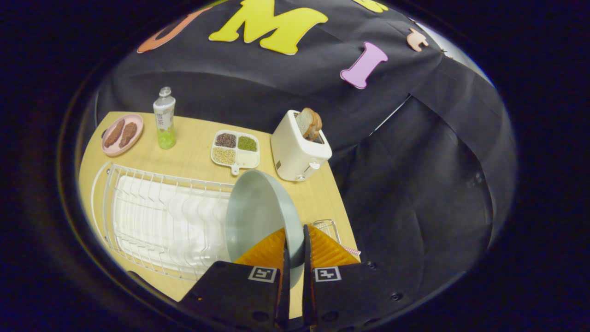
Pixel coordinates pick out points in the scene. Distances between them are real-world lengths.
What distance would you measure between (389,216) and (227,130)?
3.003ft

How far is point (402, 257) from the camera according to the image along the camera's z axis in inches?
19.39

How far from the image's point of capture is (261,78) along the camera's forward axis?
0.452 meters

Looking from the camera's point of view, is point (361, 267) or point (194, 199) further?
point (194, 199)

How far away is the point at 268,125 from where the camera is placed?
67.1 centimetres

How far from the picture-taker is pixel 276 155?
512mm

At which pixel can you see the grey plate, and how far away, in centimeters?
[258, 214], 21.3 centimeters

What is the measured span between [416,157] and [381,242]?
1.873 feet

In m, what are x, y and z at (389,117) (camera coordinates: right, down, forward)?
(0.561, -0.373, 0.748)

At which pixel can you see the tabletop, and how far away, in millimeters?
(193,133), 444 millimeters

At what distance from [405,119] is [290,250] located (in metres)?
0.935

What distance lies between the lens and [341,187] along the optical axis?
3.313 ft

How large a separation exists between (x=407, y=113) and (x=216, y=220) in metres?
1.052

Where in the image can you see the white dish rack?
(156, 216)

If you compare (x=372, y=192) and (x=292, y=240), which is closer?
(x=292, y=240)

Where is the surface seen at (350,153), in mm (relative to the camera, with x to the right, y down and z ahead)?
(357, -129, 991)

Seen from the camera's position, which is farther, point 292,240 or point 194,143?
point 194,143

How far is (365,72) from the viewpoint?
48.7 cm

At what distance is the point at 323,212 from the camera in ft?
1.617

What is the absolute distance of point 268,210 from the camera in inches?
7.80
